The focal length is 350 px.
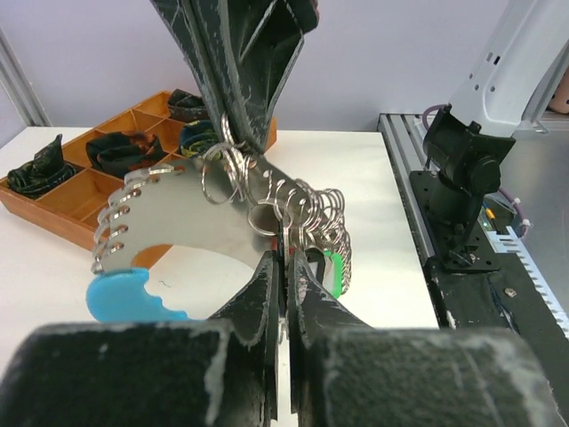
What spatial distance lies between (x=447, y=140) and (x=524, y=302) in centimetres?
19.9

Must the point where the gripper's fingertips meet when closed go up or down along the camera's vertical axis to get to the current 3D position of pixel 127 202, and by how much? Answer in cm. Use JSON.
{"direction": "up", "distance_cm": 2.3}

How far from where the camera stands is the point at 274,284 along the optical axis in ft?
0.346

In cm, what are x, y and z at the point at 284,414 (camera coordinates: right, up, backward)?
(-0.2, -6.3, -10.8)

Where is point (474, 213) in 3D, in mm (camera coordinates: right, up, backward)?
(232, 0, -433)

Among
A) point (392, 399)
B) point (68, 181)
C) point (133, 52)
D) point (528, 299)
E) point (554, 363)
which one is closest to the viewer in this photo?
point (392, 399)

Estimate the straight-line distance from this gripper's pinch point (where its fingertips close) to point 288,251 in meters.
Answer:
0.011

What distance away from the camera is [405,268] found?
42.4 cm

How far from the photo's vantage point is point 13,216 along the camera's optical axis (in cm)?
49.3

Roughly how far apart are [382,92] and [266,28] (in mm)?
580

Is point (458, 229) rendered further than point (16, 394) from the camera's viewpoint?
Yes

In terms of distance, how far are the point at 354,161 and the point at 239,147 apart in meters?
0.485

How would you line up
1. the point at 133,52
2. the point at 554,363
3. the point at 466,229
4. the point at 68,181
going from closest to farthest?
the point at 554,363 → the point at 466,229 → the point at 68,181 → the point at 133,52

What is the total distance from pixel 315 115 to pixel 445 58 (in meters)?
0.264

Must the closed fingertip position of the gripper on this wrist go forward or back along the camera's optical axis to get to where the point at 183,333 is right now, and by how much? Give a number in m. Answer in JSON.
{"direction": "back", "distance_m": 0.116}

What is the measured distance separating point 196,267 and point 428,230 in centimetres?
30.4

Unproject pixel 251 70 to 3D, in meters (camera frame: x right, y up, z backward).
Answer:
(-0.016, 0.058, -0.141)

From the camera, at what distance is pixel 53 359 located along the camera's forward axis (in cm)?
3.1

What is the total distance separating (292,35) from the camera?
0.168 meters

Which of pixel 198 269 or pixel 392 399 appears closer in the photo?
pixel 392 399

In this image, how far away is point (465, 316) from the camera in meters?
0.372

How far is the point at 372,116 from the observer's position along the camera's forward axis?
2.364 ft

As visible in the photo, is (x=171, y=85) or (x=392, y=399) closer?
(x=392, y=399)

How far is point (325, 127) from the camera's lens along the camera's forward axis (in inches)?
29.08

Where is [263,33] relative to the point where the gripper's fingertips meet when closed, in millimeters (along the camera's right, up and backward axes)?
(-10, 101, -8)

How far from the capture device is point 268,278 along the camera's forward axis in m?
0.108

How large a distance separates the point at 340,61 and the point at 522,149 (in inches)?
14.42
